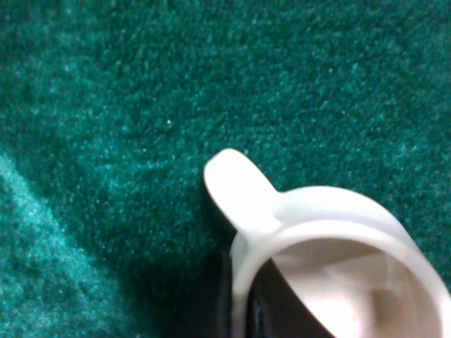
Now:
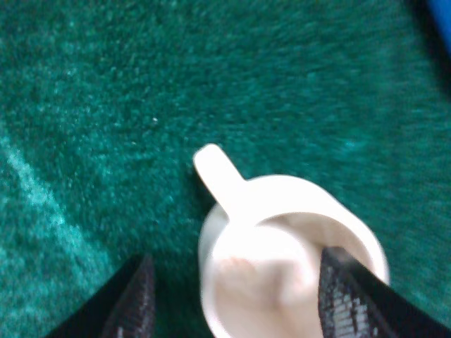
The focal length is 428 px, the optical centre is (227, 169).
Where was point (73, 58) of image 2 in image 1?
[71, 50]
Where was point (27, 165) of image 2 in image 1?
[21, 177]
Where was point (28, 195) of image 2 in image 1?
[23, 212]
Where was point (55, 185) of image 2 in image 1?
[53, 200]
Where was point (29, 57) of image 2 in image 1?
[19, 50]
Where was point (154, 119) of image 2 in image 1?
[168, 121]
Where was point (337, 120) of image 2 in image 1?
[387, 119]
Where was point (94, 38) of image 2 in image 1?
[95, 27]
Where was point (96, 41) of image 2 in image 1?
[98, 31]
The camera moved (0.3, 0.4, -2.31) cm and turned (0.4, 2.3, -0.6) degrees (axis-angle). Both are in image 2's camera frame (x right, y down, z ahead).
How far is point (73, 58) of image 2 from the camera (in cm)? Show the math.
In image 1: (71, 50)
Lens distortion: small
With the camera's turn undone = (71, 50) rotated by (-0.4, -2.3, 0.6) degrees = (53, 50)
Parallax in x = 53 - 73 = -20 px
Pixels from centre = 53 - 227 = -174 px
Depth = (focal length * move right - pixels from centre * move ahead) / parallax = (428 * 0.3 - (-174) * (-2.31)) / (-20) = (128.4 - 401.94) / (-20) = -273.54 / (-20) = 13.7 cm
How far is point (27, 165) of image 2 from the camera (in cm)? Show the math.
In image 1: (21, 177)
Lens distortion: small
With the camera's turn undone = (21, 177) rotated by (-0.4, -2.3, 0.6) degrees = (-1, 178)
Parallax in x = -1 - 27 = -28 px
Pixels from centre = -1 - 227 = -228 px
Depth = (focal length * move right - pixels from centre * move ahead) / parallax = (428 * 0.3 - (-228) * (-2.31)) / (-28) = (128.4 - 526.68) / (-28) = -398.28 / (-28) = 14.2 cm
